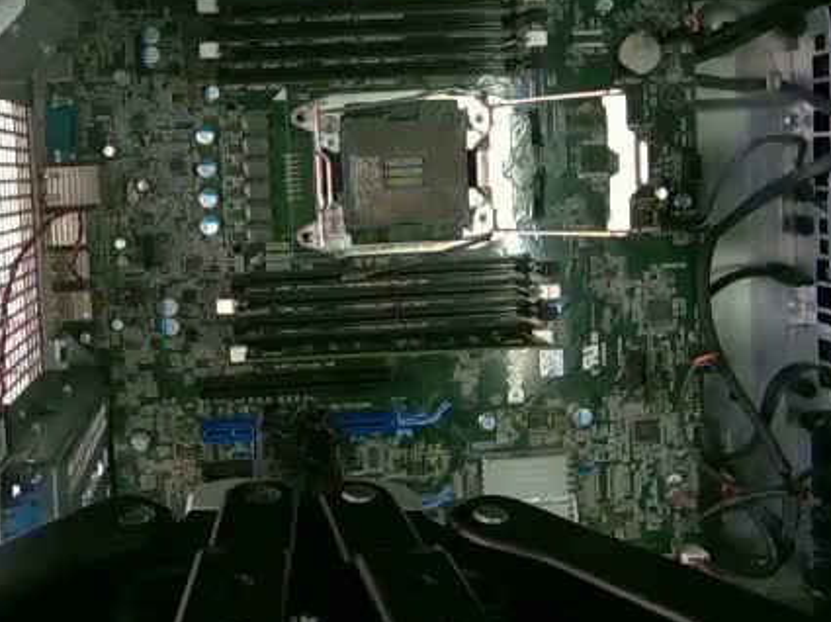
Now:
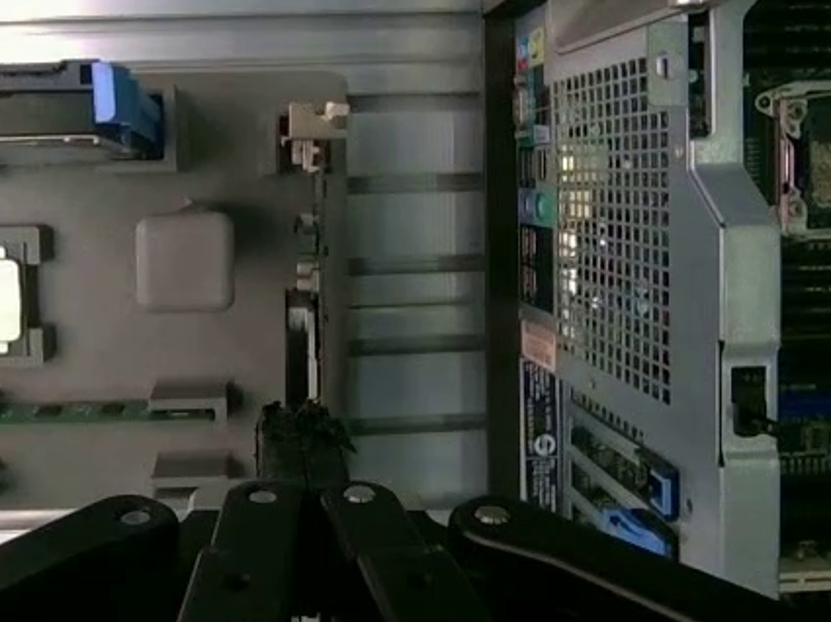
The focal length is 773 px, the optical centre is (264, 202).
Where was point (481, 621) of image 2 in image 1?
on the gripper
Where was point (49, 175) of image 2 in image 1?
out of view
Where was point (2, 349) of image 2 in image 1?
out of view
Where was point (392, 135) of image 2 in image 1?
out of view
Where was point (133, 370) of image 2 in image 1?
out of view
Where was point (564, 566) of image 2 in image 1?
on the gripper
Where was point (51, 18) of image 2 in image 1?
out of view
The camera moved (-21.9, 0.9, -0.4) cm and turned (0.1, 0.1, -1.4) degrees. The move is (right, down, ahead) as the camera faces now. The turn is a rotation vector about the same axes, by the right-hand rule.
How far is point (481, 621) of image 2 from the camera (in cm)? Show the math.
Match in image 1: it moves with the camera, so can't triangulate
Depth ≈ 7.6 cm
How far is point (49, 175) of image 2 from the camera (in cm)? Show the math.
Match in image 1: out of view, so can't triangulate
Depth ≈ 36.3 cm
